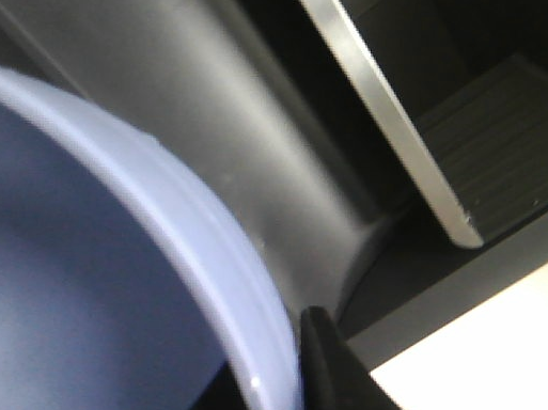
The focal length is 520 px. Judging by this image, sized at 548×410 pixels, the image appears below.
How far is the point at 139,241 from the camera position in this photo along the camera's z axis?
0.145 metres

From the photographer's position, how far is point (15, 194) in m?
0.148

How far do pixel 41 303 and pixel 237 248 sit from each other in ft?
0.282

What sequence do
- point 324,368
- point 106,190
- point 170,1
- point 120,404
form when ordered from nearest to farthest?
point 324,368 < point 106,190 < point 120,404 < point 170,1

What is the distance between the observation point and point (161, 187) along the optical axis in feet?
0.291

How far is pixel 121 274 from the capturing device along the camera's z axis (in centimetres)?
15.3

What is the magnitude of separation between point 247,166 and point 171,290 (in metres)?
0.268

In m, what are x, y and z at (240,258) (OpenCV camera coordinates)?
(-0.006, 0.011, 0.102)

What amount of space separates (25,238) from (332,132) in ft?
1.002

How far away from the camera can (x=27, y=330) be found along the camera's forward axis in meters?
0.161

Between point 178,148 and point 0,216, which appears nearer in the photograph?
point 0,216

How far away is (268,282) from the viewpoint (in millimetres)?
114

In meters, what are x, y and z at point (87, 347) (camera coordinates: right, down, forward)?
(-0.056, 0.043, 0.160)

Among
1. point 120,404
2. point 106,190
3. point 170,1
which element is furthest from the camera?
point 170,1

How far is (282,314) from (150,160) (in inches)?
1.64

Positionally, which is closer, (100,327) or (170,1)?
(100,327)

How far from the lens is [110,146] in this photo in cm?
8.6

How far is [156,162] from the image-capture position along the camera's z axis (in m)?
0.098

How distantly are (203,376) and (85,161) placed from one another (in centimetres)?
9.1

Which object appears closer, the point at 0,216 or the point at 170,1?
the point at 0,216

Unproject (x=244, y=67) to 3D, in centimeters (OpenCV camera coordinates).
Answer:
(-2.2, -10.4, 39.6)

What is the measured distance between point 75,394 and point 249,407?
0.344ft

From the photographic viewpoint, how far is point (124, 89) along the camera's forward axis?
37.1 cm
